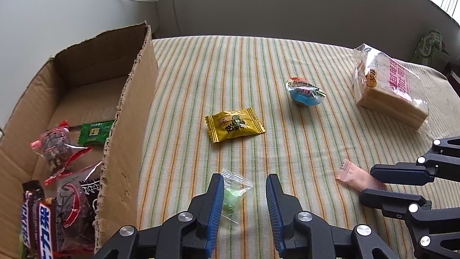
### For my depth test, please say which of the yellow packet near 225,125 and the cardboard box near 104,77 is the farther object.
the cardboard box

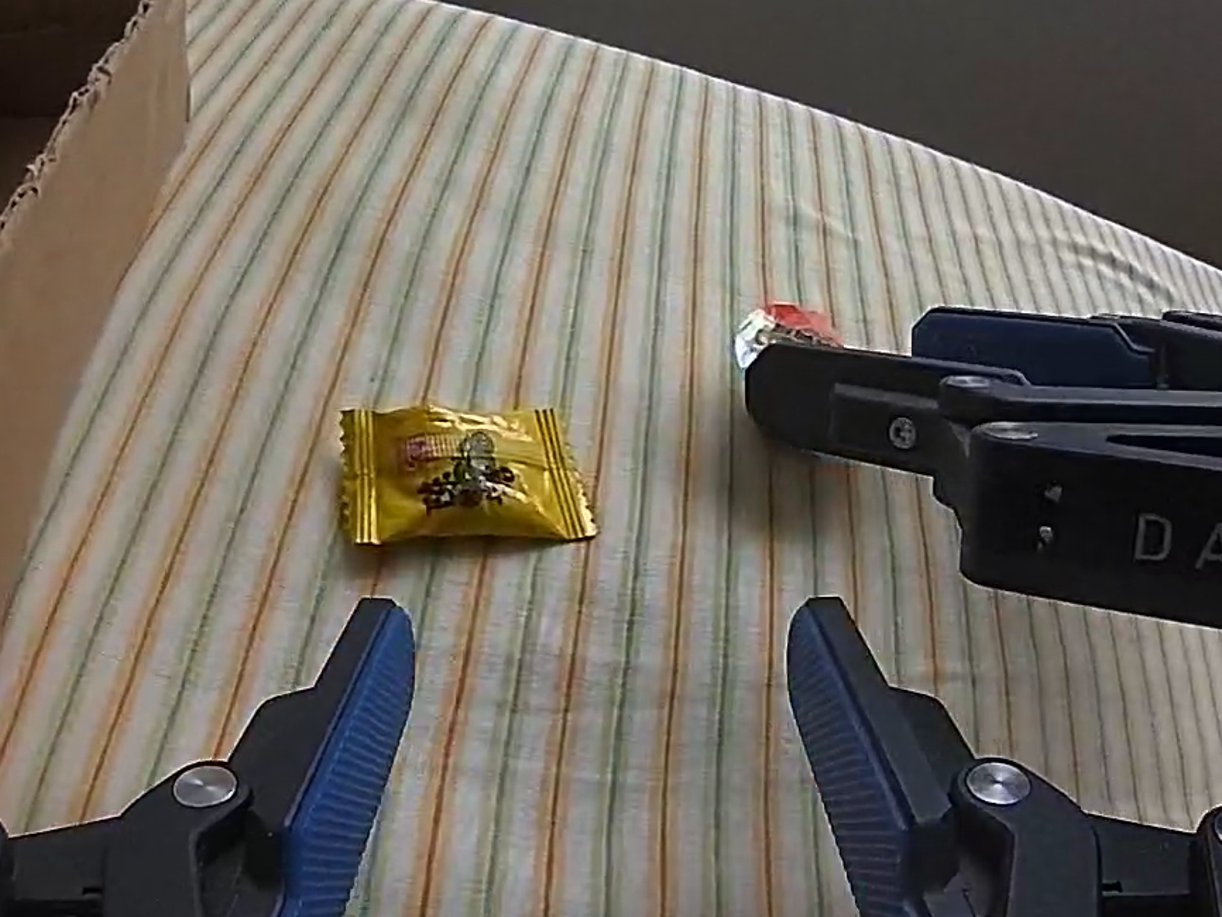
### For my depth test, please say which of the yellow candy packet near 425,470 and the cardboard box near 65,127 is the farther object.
the yellow candy packet

